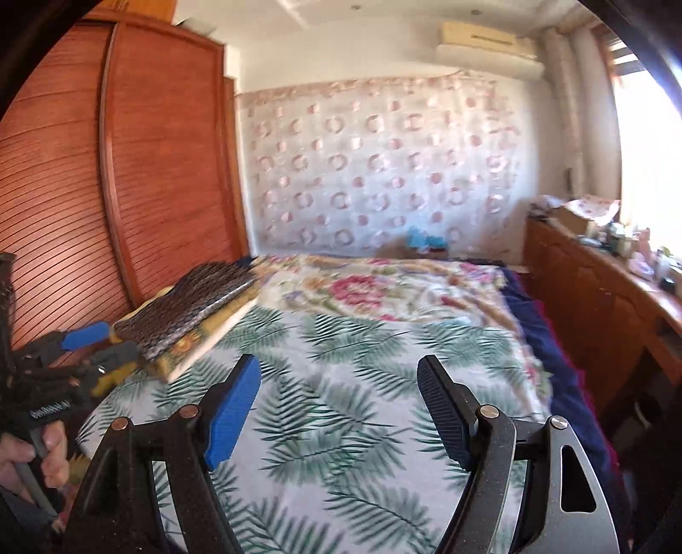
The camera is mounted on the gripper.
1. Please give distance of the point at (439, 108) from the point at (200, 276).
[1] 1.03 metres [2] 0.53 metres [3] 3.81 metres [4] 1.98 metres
[4] 1.98 metres
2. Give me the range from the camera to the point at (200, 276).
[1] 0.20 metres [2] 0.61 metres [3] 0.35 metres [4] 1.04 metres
[2] 0.61 metres
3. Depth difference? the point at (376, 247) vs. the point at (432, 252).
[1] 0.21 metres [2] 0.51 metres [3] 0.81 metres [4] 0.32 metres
[4] 0.32 metres
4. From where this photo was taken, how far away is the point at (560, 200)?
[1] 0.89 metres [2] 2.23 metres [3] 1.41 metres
[3] 1.41 metres
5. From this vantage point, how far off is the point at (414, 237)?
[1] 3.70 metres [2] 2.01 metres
[2] 2.01 metres
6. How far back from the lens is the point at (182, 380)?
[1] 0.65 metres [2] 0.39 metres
[2] 0.39 metres
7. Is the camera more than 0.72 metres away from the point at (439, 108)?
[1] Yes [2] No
[1] Yes
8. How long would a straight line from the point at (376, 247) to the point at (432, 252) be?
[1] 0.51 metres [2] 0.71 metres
[1] 0.51 metres
